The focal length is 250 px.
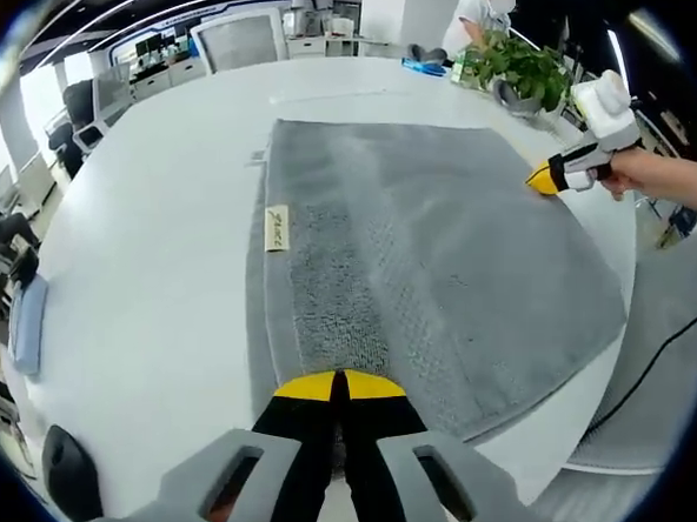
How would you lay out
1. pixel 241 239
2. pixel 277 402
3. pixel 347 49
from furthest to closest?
1. pixel 347 49
2. pixel 241 239
3. pixel 277 402

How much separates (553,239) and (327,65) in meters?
0.806

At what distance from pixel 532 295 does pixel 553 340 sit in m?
0.038

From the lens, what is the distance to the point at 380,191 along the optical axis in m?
0.197

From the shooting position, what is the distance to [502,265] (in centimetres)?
16.1

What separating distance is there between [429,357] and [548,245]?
0.549 feet

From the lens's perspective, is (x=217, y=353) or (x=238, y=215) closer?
(x=217, y=353)

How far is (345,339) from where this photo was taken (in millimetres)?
126

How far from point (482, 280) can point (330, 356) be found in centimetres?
11.1

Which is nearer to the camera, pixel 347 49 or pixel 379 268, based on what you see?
pixel 379 268

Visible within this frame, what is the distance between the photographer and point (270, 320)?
0.133 metres

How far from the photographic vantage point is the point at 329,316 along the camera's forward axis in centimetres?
13.4

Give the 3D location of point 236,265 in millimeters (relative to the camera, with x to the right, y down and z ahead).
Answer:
(-78, 3, 162)

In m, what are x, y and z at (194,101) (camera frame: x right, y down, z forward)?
(-0.363, -0.376, 0.416)

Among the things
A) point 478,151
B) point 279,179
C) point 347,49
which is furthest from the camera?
point 347,49

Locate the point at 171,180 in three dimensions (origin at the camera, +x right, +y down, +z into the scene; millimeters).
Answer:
(-202, -92, 222)

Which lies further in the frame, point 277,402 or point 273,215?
point 273,215

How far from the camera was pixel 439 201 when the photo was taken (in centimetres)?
19.5

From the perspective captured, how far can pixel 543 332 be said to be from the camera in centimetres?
12.9

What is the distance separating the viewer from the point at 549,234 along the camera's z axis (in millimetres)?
186

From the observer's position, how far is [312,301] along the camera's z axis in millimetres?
138

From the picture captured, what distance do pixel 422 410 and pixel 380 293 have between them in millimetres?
71

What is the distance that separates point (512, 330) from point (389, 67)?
911 mm
